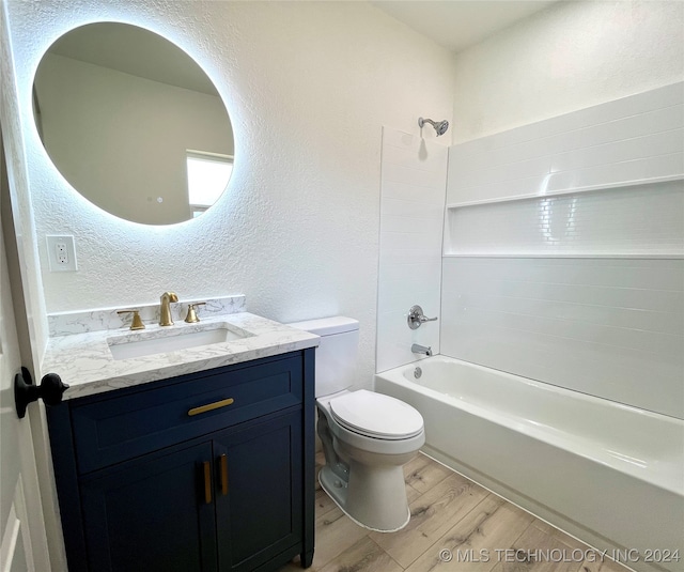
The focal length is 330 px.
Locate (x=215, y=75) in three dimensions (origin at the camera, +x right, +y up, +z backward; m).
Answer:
(-0.54, 0.90, -1.40)

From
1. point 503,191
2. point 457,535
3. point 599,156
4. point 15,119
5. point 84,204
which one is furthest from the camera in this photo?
point 503,191

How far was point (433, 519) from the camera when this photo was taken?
4.88 ft

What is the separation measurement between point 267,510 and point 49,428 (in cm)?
70

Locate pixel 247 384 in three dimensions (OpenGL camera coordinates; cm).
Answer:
(-29, -30, -100)

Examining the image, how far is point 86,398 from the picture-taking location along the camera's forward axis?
2.47ft

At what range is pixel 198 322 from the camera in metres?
1.35

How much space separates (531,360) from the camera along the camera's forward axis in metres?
2.08

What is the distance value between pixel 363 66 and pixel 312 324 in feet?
4.94

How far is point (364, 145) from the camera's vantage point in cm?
195

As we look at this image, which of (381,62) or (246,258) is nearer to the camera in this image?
(246,258)

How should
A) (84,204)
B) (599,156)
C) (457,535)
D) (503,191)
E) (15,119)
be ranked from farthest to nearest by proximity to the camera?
(503,191) > (599,156) > (457,535) > (84,204) > (15,119)

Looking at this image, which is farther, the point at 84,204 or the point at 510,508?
the point at 510,508

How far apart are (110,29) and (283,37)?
2.39 feet

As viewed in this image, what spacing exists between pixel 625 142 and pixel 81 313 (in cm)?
258

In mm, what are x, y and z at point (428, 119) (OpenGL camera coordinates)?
(588, 1139, -2230)

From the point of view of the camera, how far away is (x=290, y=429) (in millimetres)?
1115

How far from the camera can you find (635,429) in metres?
1.68

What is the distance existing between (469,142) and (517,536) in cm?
226

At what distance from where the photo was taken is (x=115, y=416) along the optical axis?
0.80 m

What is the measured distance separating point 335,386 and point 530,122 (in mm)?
2003

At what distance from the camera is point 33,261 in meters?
1.00

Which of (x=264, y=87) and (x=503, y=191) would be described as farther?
(x=503, y=191)
